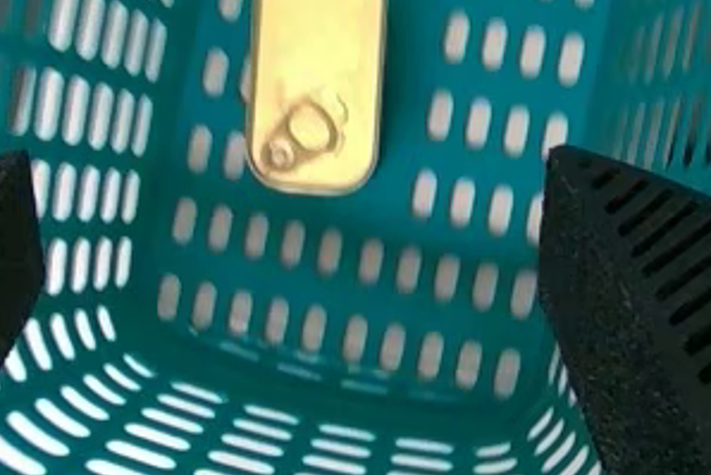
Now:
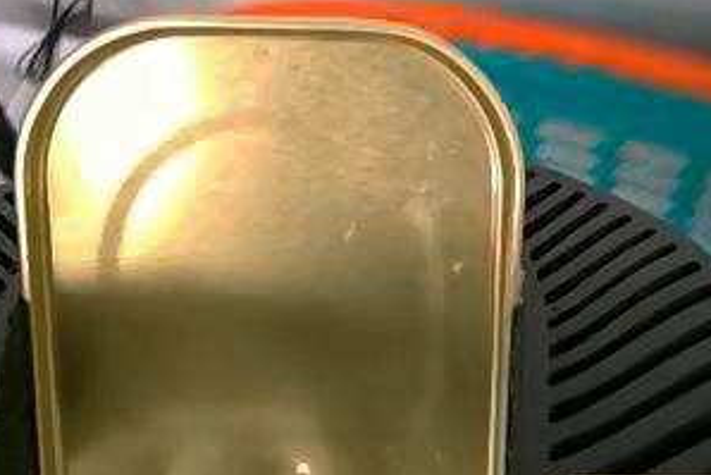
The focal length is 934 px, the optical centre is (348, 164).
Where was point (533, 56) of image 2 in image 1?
out of view
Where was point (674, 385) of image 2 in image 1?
on the gripper
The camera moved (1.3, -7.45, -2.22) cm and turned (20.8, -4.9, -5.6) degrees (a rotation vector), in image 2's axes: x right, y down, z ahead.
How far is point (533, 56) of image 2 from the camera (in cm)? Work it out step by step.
In image 1: out of view, so can't triangulate
Depth by eye ≈ 35.1 cm
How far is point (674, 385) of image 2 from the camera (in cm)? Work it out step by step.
In image 1: it moves with the camera, so can't triangulate
Depth by eye ≈ 8.7 cm
